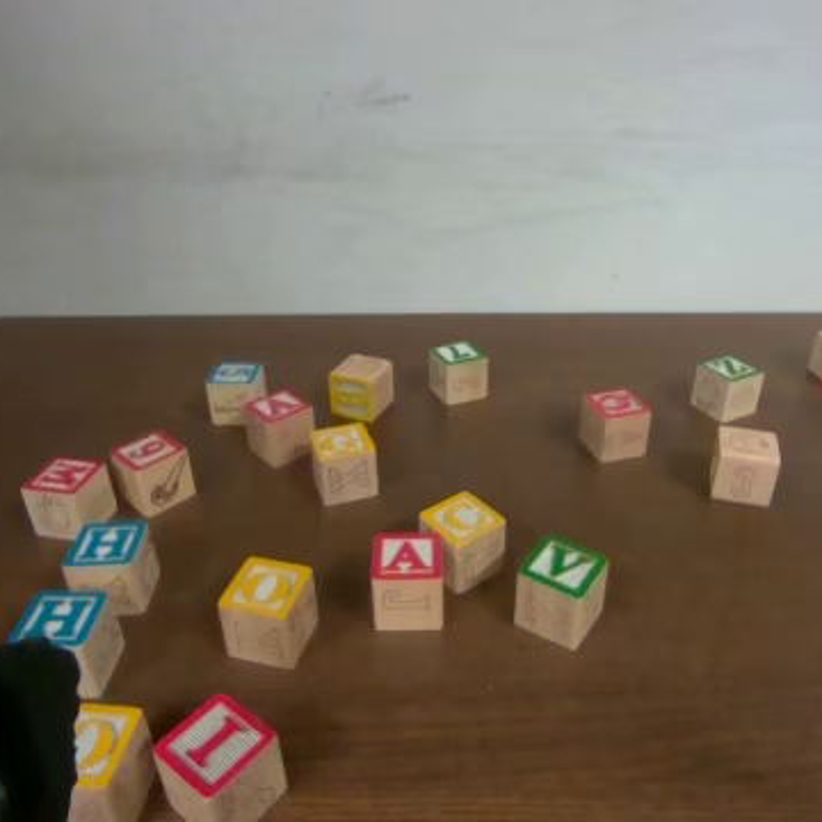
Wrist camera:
From this photo, how wide is the red-faced cube at pixel (154, 464)?
A: 1.5 in
B: 0.8 in
=> A
The red-faced cube at pixel (154, 464) to the yellow-faced cube at pixel (361, 380), how far?
A: 9.9 in
B: 5.3 in
=> B
Need the farther of the yellow-faced cube at pixel (361, 380) and the red-faced cube at pixel (154, 464) from the camera.
A: the red-faced cube
B: the yellow-faced cube
=> B
